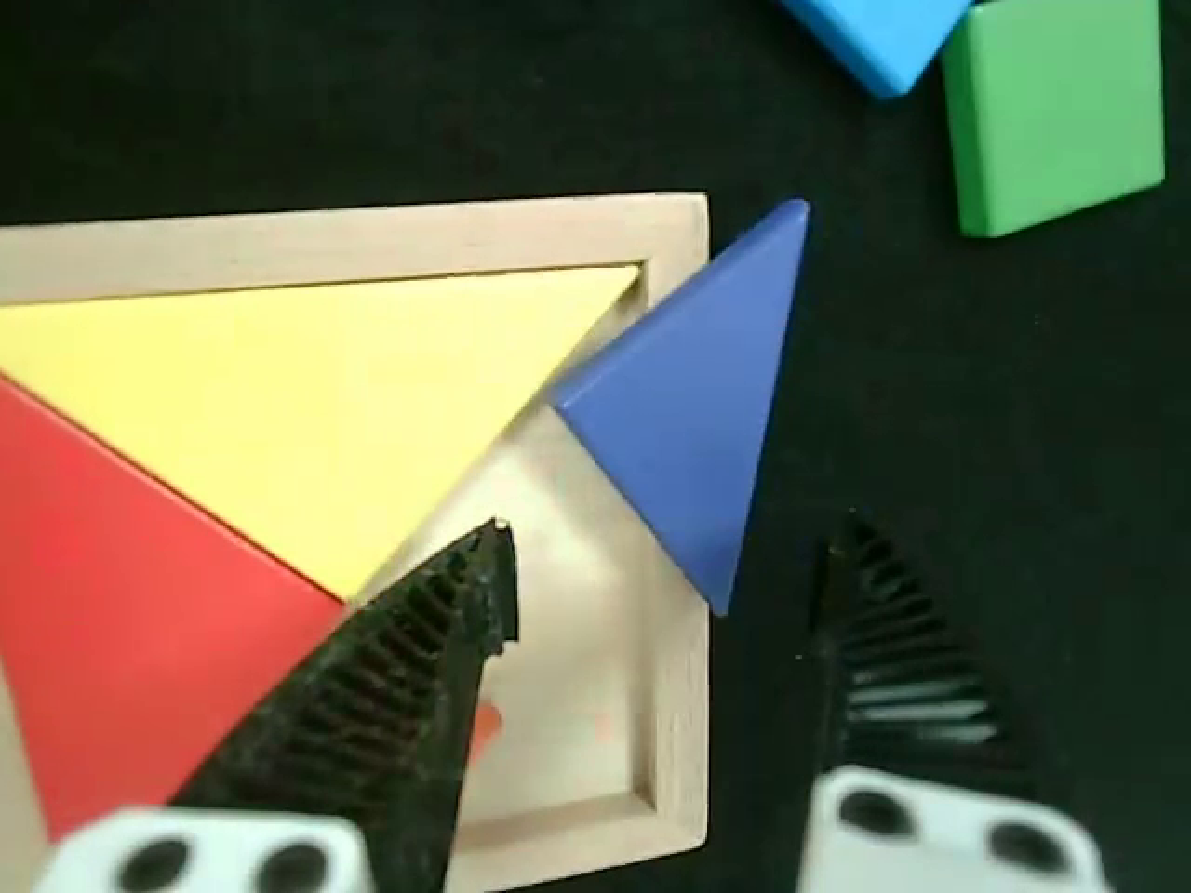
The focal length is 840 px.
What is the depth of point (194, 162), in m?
0.13
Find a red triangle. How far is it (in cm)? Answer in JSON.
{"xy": [131, 635], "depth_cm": 13.9}
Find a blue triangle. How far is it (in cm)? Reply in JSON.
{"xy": [693, 419], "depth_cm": 14.7}
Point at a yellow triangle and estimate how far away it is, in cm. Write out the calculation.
Position in the image: (319, 391)
Edges: (317, 287), (337, 597)
Apparent size = sqrt((337 - 317)**2 + (597 - 287)**2) = 311 px
Physical size ~ 5.3 cm
Distance = focal length * physical size / apparent size = 840 * 5.3 / 311 = 14.3 cm
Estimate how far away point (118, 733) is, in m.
0.14
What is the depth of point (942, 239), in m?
0.16
